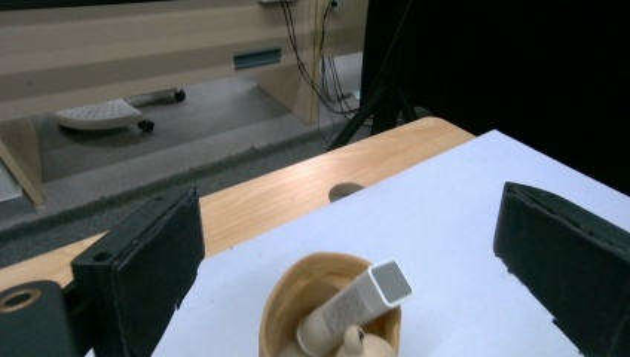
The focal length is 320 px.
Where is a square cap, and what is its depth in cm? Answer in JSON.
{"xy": [364, 293], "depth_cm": 14.8}
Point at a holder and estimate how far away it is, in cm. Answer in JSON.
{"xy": [297, 296], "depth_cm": 18.3}
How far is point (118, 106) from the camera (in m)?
1.477
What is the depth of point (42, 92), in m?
1.003
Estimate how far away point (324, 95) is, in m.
1.668
